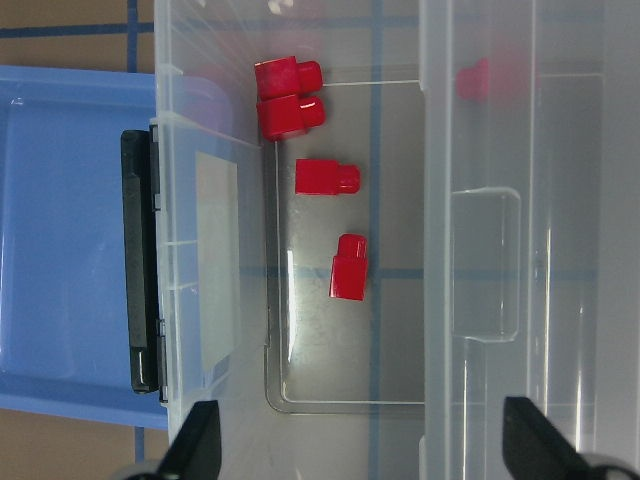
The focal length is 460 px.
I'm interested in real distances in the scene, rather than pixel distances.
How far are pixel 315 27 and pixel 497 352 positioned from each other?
0.350 m

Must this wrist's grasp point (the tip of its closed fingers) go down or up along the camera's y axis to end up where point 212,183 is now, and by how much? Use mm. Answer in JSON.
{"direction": "up", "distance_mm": 100}

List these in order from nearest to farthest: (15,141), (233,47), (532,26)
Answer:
(233,47), (532,26), (15,141)

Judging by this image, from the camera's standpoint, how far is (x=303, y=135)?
1.443 feet

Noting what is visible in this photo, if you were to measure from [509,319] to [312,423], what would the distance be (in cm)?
21.5

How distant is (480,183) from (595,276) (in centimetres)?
13.6

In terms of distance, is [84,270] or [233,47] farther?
[84,270]

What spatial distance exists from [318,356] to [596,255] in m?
0.275

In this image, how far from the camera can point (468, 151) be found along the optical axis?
43.0 centimetres

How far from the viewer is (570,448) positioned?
11.4cm

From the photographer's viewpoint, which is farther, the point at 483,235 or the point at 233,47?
the point at 483,235

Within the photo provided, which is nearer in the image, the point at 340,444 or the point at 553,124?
the point at 553,124

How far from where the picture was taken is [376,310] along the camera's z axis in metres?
0.445

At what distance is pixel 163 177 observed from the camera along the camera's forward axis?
284 millimetres

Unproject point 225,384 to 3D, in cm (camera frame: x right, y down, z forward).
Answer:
(-7.5, 10.9, 35.6)

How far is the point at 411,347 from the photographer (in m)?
0.445

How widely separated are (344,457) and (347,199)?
253 mm

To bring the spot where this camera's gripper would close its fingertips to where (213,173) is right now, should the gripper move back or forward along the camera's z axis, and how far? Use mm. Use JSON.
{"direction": "forward", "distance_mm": 177}

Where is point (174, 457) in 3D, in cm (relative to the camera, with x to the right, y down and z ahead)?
(-3.6, 5.2, 11.3)

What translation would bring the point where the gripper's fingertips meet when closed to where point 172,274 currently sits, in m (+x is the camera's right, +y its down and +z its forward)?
(-0.106, -0.037, 0.129)

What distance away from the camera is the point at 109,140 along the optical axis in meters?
0.459

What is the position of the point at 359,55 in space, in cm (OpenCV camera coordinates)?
(3.4, -17.4, 43.2)

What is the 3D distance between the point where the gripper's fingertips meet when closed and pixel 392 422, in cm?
31.7

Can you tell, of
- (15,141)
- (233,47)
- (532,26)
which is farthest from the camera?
(15,141)

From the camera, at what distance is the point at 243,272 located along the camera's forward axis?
398mm

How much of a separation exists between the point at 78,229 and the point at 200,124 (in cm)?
23.0

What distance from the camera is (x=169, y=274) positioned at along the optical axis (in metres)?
0.288
